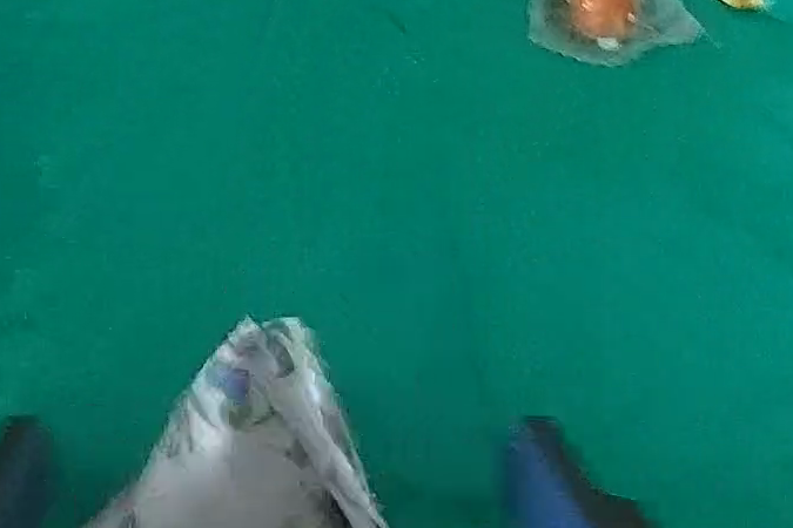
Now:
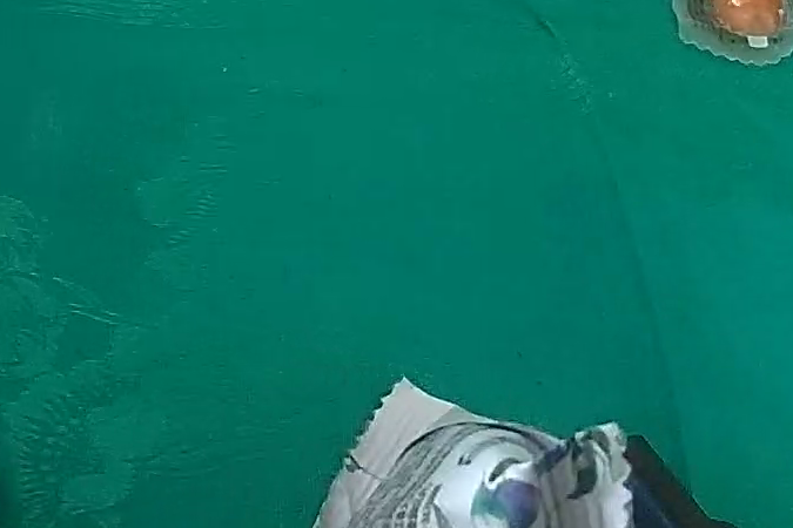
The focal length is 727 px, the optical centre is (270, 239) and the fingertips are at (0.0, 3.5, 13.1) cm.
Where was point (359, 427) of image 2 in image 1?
[206, 356]
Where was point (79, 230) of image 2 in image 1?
out of view
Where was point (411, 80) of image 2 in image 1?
[273, 73]
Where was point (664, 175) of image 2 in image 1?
[494, 159]
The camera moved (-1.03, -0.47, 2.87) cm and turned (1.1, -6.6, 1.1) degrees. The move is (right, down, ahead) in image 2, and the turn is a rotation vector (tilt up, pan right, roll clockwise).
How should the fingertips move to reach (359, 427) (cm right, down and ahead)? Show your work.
In image 1: (206, 356)
Lens distortion: small
Without the rotation = (206, 356) rotated by (-1.1, 6.6, -1.1) degrees = (292, 370)
Disparity in x = 292 - 359 = -67 px
Pixels from centre = 292 - 270 = 22 px
Depth = (focal length * move right - pixels from centre * move ahead) / disparity = (727 * (-1.03) - 22 * 2.87) / (-67) = (-748.81 - 63.14) / (-67) = -811.95 / (-67) = 12.1 cm
Right of the camera = (x - centre x) * depth / focal length = (359 - 270) * 12.1 / 727 = 1.5 cm
Down from the camera = (y - centre y) * depth / focal length = (427 - 239) * 12.1 / 727 = 3.1 cm
From the fingertips = (right, down, depth) - fingertips = (1.5, 3.1, 12.1) - (0.0, 3.5, 13.1) = (1.5, -0.4, -1.0) cm
If I closed now, would that point be between the fingertips? yes
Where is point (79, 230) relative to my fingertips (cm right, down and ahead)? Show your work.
In image 1: out of view, so can't triangulate
Depth ≈ 14.1 cm
Right of the camera = (x - centre x) * depth / focal length = (79 - 270) * 14.1 / 727 = -3.7 cm
Down from the camera = (y - centre y) * depth / focal length = (230 - 239) * 14.1 / 727 = -0.2 cm
From the fingertips = (right, down, depth) - fingertips = (-3.7, -0.2, 14.1) - (0.0, 3.5, 13.1) = (-3.7, -3.7, 1.0) cm
If I closed now, would that point be between the fingertips? no
